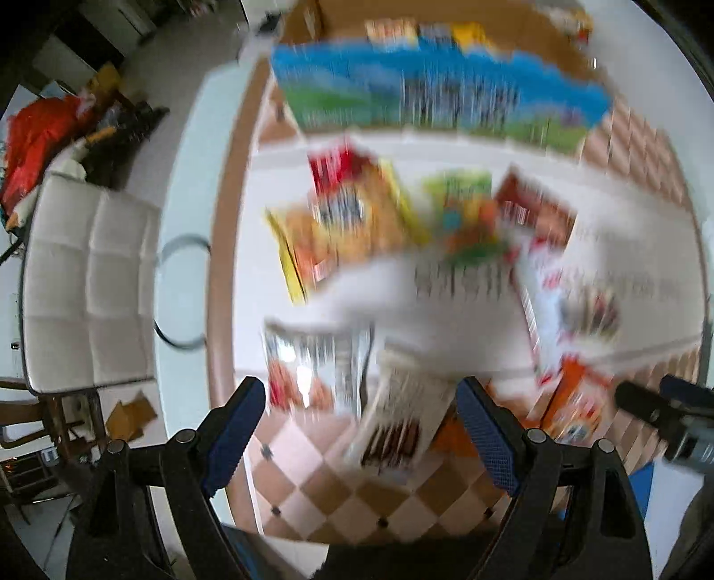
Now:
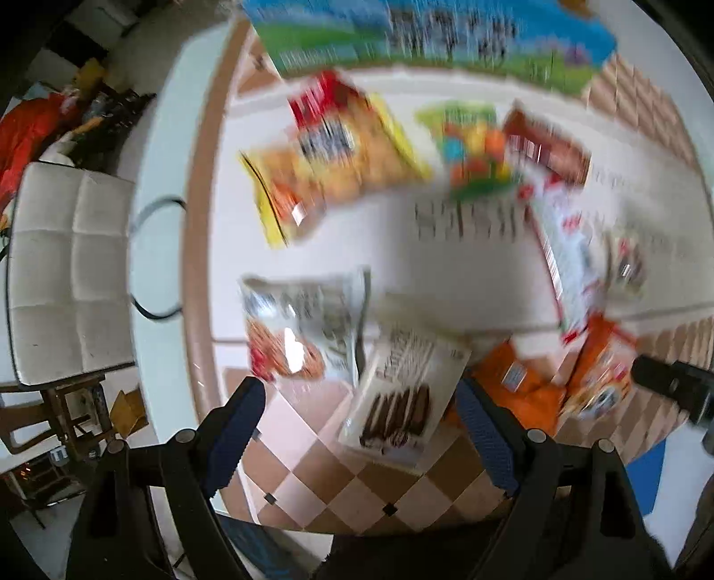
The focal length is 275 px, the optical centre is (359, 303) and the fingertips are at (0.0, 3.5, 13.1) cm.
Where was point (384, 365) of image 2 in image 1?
[384, 401]
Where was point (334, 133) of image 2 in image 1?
[349, 203]
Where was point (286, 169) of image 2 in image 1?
[306, 231]
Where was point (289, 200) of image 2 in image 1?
[310, 261]
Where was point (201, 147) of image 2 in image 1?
[225, 194]
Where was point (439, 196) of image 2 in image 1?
[436, 259]
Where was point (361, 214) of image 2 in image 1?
[369, 275]
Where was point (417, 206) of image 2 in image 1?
[416, 269]
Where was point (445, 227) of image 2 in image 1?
[439, 287]
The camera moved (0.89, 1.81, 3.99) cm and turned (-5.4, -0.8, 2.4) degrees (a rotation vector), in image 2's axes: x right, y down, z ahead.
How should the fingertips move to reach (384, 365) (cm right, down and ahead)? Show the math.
In image 1: (384, 401)
Lens distortion: small
Corrected for the turn = (384, 401) rotated by (5.4, 0.8, -2.4) degrees = (391, 372)
Shift in x = 391 − 384 = 7 px, too small to triangulate
Depth by eye ≈ 19.1 cm
Right of the camera = (x − centre x) × depth ÷ focal length = (384 − 359) × 19.1 ÷ 275 = 1.7 cm
Down from the camera = (y − centre y) × depth ÷ focal length = (365 − 303) × 19.1 ÷ 275 = 4.3 cm
From the fingertips = (right, down, depth) − fingertips = (1.7, 4.3, 19.1) − (0.0, 3.5, 13.1) = (1.7, 0.8, 6.0) cm
Is that point where the fingertips would close? no
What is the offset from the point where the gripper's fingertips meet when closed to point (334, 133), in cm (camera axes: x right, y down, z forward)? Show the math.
In image 1: (349, 203)
Lens distortion: too large to triangulate
Depth by eye ≈ 18.8 cm
Right of the camera ≈ -2.0 cm
Down from the camera ≈ -13.6 cm
From the fingertips = (right, down, depth) − fingertips = (-2.0, -13.6, 18.8) − (0.0, 3.5, 13.1) = (-2.0, -17.1, 5.7) cm
Is that point where the fingertips would close? no
